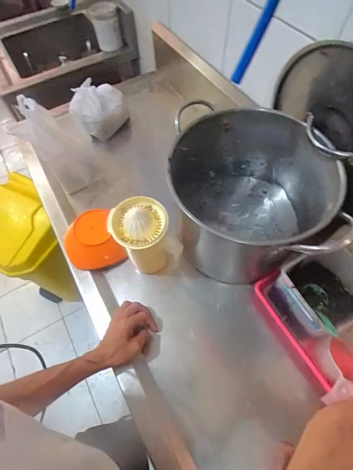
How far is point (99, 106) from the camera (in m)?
0.838
